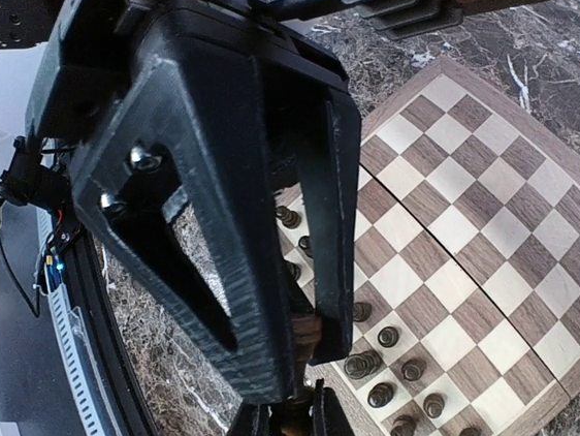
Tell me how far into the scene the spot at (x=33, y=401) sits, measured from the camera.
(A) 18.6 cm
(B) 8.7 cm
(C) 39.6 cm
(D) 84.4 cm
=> (C) 39.6 cm
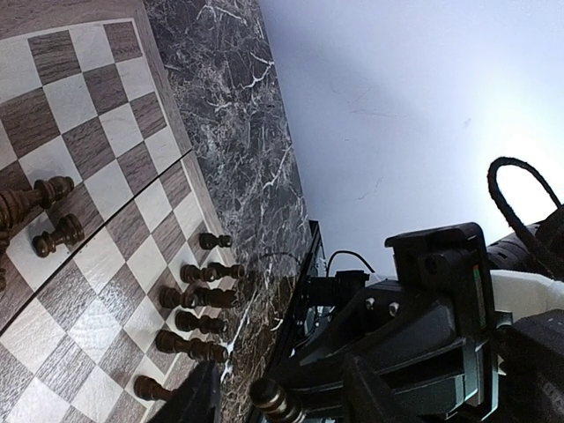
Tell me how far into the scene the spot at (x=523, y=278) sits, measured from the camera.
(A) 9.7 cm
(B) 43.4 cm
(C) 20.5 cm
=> (A) 9.7 cm
